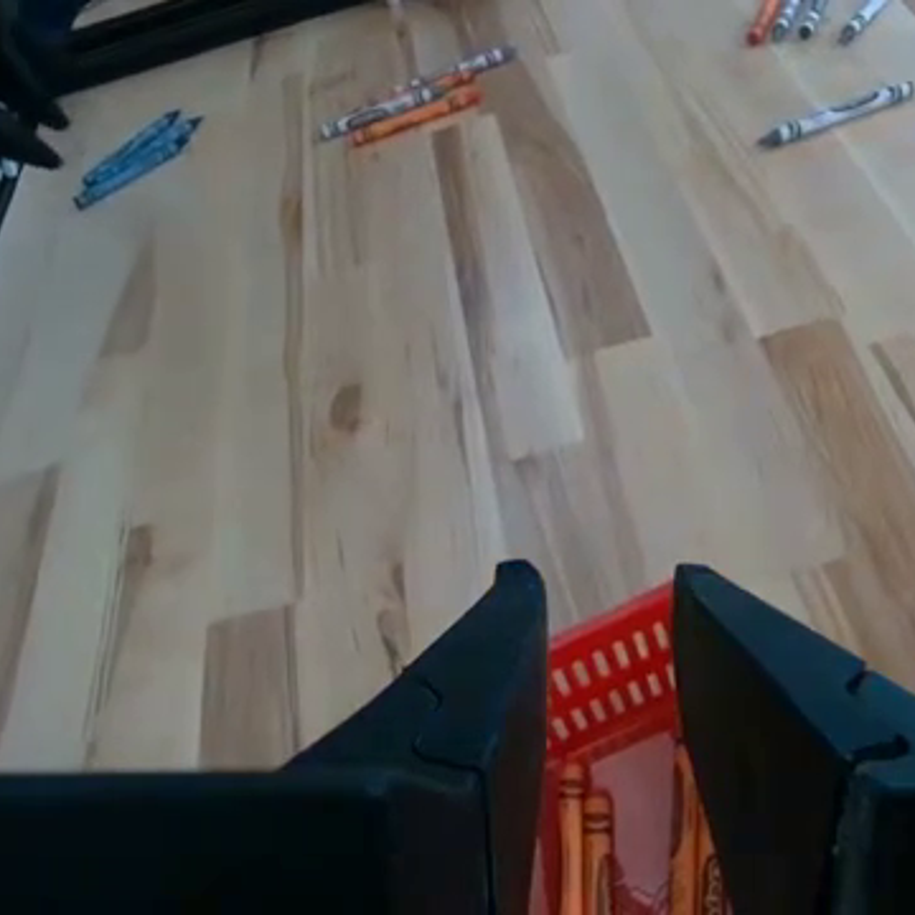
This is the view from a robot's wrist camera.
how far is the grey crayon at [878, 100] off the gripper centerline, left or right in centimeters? right 17.6cm
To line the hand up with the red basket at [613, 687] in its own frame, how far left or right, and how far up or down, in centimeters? right 1.2cm / down 10.8cm
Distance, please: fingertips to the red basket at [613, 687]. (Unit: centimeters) 16.7cm
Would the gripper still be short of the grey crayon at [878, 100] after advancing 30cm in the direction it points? yes
